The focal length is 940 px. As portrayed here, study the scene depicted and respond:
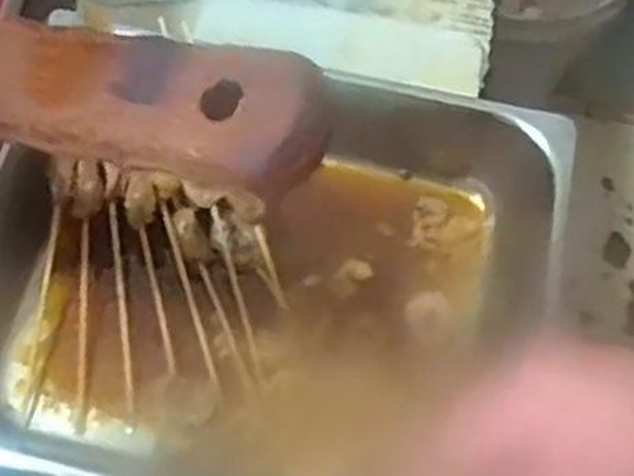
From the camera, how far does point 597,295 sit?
4.510ft

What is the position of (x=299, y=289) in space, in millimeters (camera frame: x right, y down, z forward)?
(-11, 30, 561)

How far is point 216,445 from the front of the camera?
0.513m

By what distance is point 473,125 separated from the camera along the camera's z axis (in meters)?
0.549

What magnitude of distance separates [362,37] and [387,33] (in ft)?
0.057

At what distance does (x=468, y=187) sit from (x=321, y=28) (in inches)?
6.15

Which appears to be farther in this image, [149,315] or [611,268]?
[611,268]

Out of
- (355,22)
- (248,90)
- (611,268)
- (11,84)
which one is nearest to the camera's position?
(248,90)

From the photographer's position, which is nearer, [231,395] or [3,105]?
[3,105]

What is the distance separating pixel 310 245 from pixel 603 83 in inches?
39.98

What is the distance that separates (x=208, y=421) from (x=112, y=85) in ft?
1.018

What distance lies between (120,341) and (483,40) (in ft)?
1.064

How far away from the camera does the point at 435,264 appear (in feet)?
1.862

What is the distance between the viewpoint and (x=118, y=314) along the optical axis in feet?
1.738

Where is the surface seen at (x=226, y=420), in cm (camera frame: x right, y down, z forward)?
(-5.0, 9.9, 51.9)

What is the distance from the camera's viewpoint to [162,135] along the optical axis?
0.231 metres

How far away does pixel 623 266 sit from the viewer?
140.9 cm

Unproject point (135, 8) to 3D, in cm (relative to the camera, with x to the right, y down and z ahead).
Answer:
(-12.8, -16.2, 65.2)

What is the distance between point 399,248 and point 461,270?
39 mm

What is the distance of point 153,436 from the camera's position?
1.707 ft

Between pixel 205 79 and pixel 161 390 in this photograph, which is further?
pixel 161 390

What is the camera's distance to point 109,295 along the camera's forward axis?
52.9 cm

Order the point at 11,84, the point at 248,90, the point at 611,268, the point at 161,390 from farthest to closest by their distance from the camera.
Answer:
the point at 611,268
the point at 161,390
the point at 11,84
the point at 248,90
